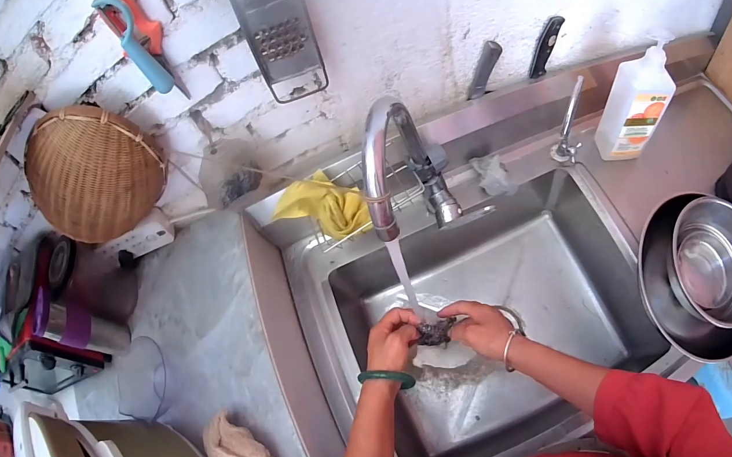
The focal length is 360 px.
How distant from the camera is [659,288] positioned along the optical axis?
1.512ft

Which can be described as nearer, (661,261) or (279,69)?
(279,69)

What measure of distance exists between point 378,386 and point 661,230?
53.4cm

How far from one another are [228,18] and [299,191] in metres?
0.273

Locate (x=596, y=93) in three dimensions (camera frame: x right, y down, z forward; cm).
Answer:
(49.2, -30.5, 61.9)

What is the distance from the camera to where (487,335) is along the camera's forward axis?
16.66 inches

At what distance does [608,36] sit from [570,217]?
1.350 feet

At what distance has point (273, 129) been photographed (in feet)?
1.748

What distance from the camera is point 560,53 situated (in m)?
0.526

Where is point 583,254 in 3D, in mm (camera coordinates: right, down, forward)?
(483, 60, 686)

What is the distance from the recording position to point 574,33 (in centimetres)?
48.4

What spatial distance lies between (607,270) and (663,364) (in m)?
0.251

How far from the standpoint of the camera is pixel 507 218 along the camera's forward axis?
78.5cm

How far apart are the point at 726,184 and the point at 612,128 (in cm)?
32.0

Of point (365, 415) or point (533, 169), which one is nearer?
point (365, 415)

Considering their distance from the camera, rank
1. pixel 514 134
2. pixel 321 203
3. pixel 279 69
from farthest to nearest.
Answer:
pixel 514 134, pixel 321 203, pixel 279 69

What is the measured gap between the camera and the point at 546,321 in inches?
27.37

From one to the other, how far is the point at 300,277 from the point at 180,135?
34.5 cm

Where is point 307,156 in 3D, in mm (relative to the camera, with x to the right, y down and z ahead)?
(-105, -123, 605)

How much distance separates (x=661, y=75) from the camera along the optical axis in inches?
15.01

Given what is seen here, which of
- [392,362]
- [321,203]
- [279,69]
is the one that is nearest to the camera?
[279,69]

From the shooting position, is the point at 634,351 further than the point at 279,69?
Yes

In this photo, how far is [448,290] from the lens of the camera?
0.795 m
